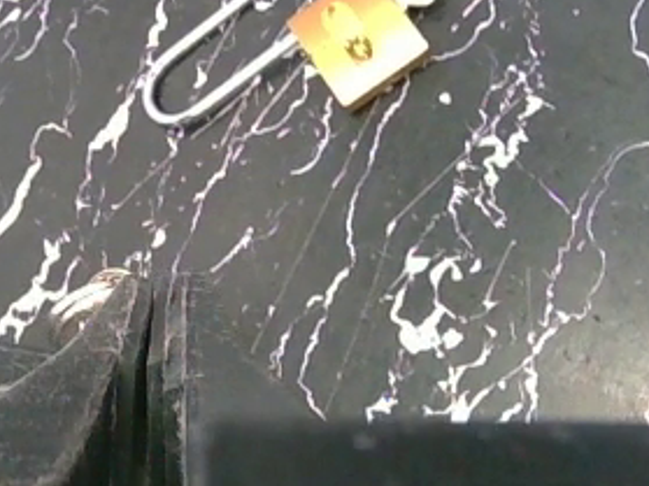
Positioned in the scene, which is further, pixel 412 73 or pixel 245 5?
pixel 245 5

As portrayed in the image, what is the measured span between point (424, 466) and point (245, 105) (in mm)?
409

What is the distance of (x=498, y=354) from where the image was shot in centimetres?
36.7

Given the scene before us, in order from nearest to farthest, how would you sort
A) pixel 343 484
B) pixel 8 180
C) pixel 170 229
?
1. pixel 343 484
2. pixel 170 229
3. pixel 8 180

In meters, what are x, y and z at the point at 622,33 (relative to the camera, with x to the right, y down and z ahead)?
(0.119, -0.085, 0.383)

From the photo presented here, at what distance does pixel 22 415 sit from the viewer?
8.6cm

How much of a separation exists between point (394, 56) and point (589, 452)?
374 millimetres

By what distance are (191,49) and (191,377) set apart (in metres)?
0.375

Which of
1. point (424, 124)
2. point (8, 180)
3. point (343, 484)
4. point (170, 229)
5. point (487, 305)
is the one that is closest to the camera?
point (343, 484)

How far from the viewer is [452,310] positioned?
0.377 metres

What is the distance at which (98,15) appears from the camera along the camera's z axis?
0.482 metres

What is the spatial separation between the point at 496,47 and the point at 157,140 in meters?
0.166

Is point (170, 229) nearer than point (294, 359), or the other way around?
point (294, 359)

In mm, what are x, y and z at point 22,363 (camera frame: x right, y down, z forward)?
(-66, 26, 194)

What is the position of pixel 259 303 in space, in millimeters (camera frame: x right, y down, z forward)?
(-29, 26, 406)

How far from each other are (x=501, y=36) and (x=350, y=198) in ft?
0.312

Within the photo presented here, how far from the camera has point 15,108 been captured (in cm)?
48.5

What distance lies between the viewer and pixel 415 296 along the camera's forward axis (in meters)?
0.383

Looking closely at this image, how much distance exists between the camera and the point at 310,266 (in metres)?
0.402

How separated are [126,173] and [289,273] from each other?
0.105 meters

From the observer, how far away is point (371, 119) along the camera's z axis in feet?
1.347

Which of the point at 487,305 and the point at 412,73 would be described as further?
the point at 412,73

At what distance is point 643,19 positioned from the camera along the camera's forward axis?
1.251 ft
